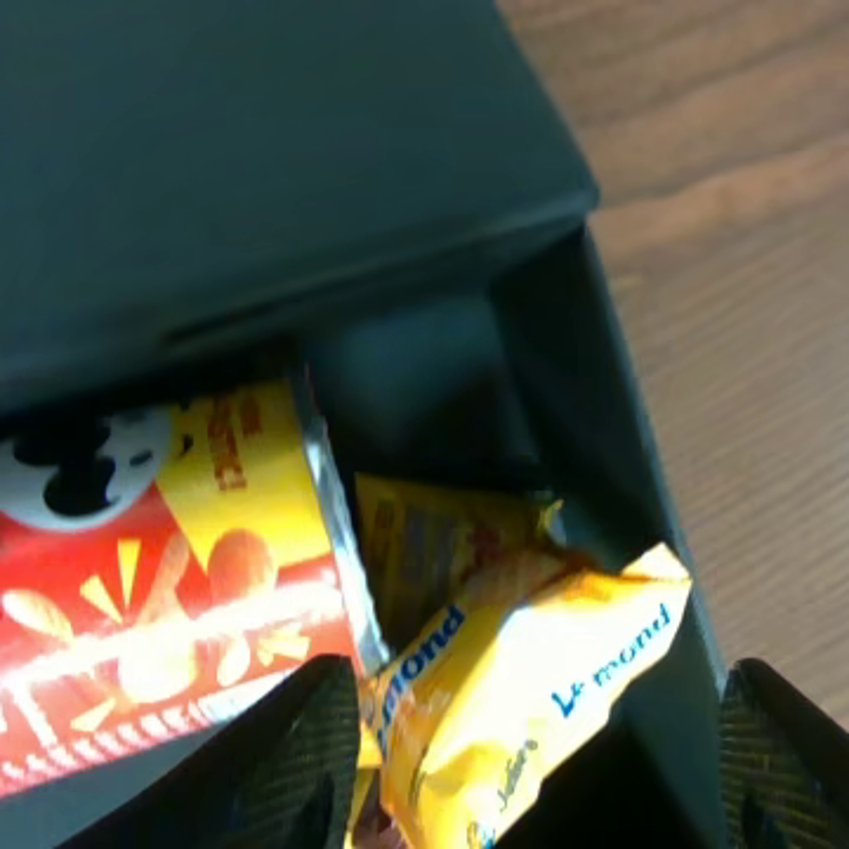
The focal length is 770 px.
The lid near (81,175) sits 0.109 m from the gripper's fingertips.
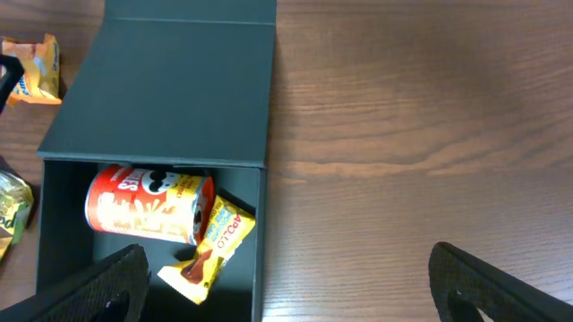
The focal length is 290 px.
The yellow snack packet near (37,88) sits 0.360 m from the gripper's fingertips.
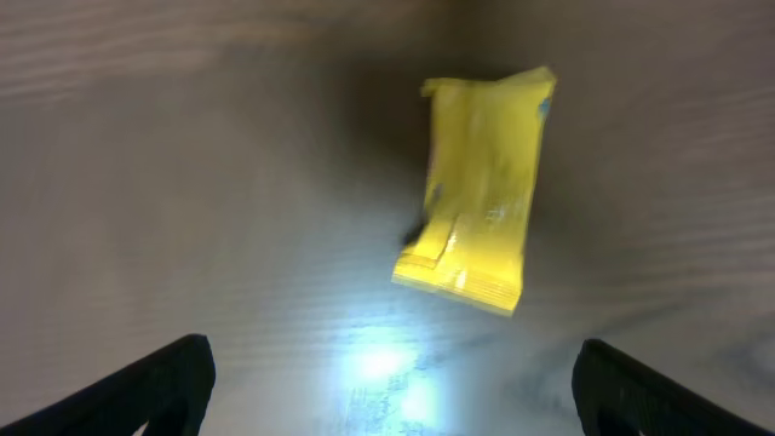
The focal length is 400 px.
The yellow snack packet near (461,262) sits 0.100 m from the gripper's fingertips.
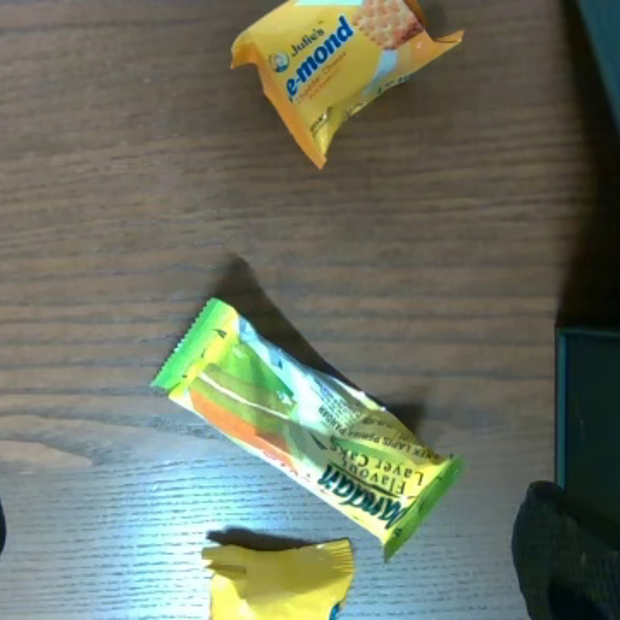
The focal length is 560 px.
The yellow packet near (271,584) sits 0.154 m from the gripper's fingertips.
